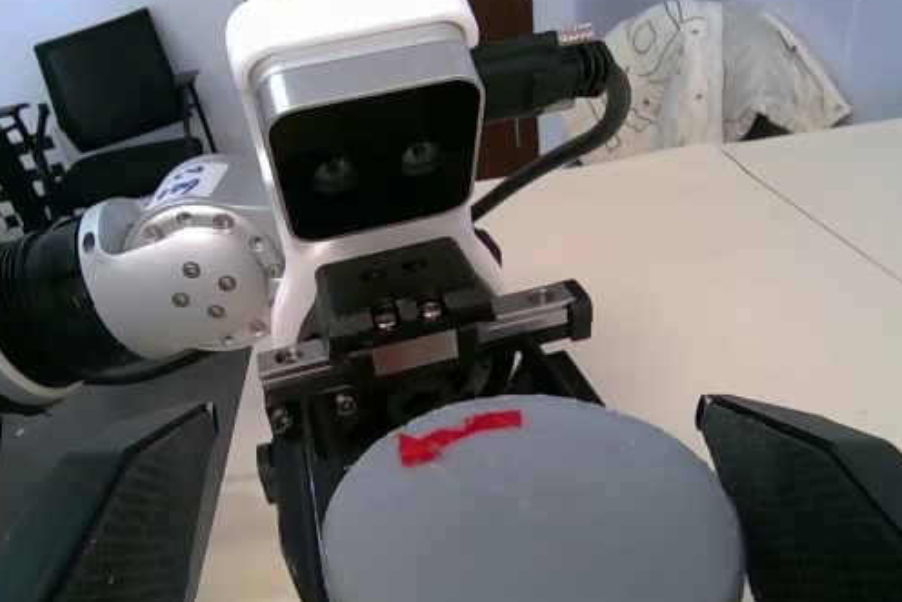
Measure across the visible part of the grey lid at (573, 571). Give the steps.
True size ≈ 4.4 cm
Endpoints: (324, 571), (741, 571)
Size in the image = 741 - 324 = 417 px
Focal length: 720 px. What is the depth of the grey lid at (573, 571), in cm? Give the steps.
Distance from the camera = focal length × true size / size in the image = 720 × 4.4 / 417 = 7.6 cm
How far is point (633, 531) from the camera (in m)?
0.079
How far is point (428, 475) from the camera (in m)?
0.087
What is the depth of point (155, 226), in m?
0.226
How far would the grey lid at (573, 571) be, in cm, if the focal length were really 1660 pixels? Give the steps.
Distance from the camera = focal length × true size / size in the image = 1660 × 4.4 / 417 = 17.5 cm
